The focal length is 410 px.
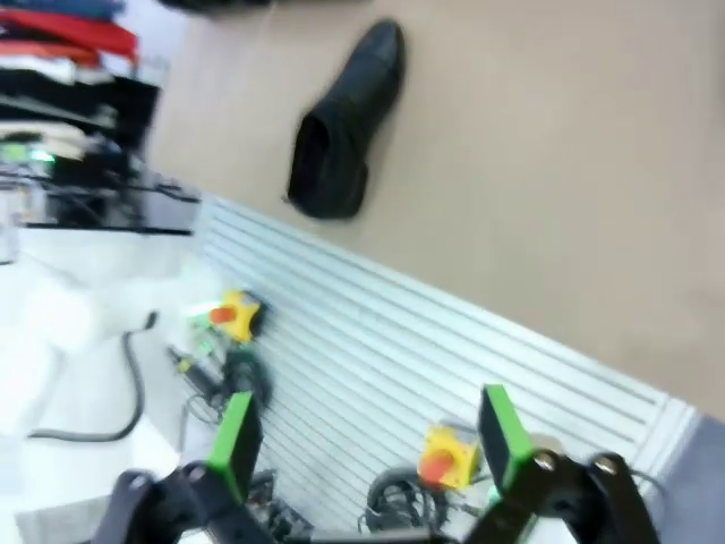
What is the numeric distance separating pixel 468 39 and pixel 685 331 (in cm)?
40.0

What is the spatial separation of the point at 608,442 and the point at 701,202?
0.342 meters

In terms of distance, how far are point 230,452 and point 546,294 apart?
1.222 feet

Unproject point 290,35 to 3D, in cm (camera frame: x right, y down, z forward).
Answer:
(-11.7, -39.4, 57.7)

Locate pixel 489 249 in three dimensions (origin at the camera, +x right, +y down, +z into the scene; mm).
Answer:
(136, -32, 427)

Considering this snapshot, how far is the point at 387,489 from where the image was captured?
2.098 feet

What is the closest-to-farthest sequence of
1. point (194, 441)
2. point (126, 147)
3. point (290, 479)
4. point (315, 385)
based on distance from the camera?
point (315, 385), point (290, 479), point (194, 441), point (126, 147)

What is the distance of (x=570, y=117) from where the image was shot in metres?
0.366

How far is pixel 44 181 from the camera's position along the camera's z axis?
223.7 centimetres

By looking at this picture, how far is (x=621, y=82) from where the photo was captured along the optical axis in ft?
1.082

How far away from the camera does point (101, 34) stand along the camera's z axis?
4.169 ft

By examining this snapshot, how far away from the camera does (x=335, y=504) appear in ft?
2.437

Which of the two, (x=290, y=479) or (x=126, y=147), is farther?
(x=126, y=147)

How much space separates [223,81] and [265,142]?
196 millimetres

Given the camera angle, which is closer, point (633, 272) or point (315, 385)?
point (633, 272)

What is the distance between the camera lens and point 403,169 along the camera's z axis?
478mm

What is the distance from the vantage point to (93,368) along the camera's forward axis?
1099 millimetres

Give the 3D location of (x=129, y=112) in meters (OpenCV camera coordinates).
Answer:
(-1.087, -0.780, 1.597)

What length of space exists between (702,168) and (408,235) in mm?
340

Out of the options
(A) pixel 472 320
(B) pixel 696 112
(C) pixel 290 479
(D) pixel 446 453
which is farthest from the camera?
(C) pixel 290 479

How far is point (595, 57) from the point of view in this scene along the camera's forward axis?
0.342 meters

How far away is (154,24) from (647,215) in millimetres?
3765

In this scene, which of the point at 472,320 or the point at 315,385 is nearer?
the point at 472,320
